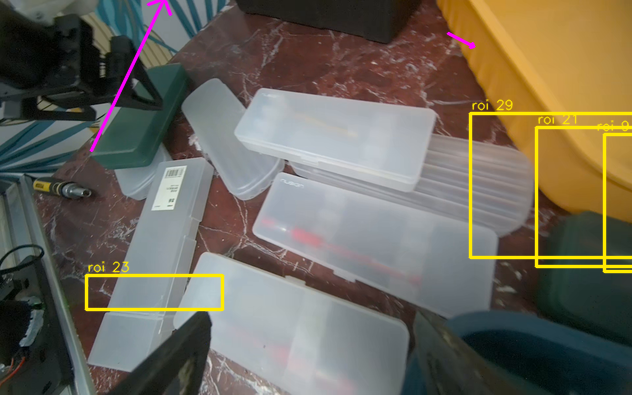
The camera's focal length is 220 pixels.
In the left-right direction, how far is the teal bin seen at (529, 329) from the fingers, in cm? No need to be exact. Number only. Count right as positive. 10
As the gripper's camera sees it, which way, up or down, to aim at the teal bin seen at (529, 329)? down
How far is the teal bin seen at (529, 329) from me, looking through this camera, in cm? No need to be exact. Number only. 11
